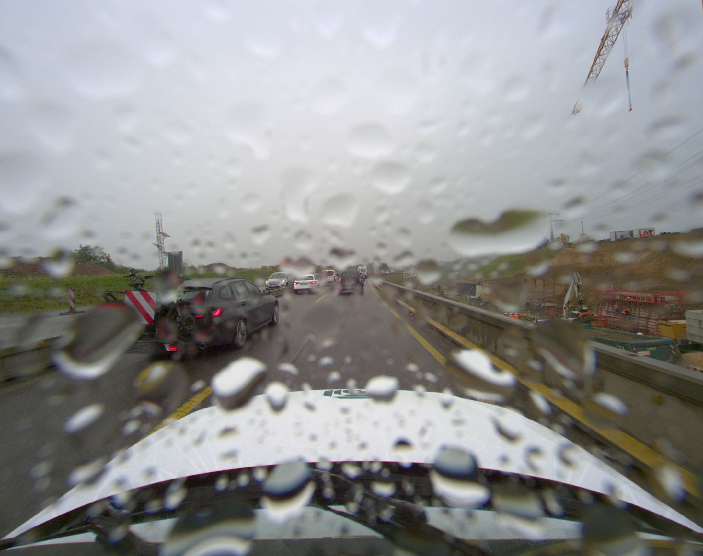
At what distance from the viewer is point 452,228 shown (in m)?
13.7

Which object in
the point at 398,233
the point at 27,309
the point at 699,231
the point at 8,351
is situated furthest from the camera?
the point at 699,231

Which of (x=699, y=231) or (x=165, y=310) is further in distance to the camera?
(x=699, y=231)

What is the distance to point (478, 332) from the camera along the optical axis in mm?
6172

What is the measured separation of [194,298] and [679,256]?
8315cm

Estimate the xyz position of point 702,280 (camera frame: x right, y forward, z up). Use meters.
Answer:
(57.35, 52.80, -0.32)

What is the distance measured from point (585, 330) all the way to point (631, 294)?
25036mm

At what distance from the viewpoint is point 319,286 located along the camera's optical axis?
2361 centimetres

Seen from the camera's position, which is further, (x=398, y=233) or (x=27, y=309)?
(x=398, y=233)

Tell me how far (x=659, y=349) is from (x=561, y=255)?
243ft

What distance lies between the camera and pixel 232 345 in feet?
17.3

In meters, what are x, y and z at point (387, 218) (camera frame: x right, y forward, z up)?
(1.62, 14.25, 2.68)

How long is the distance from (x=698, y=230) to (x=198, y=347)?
294 feet

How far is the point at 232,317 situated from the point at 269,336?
7.82ft

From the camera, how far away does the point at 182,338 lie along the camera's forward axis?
15.6 ft

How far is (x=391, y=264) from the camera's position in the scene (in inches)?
568

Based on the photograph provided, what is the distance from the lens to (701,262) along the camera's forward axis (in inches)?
2192

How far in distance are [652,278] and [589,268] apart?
16.0m

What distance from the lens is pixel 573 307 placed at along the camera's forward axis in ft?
103

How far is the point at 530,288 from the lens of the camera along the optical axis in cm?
7570

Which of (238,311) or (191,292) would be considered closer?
(191,292)

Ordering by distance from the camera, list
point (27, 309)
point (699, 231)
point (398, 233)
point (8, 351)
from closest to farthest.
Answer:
point (27, 309) < point (8, 351) < point (398, 233) < point (699, 231)

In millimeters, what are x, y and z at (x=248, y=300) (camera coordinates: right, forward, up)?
(-2293, 6920, -485)
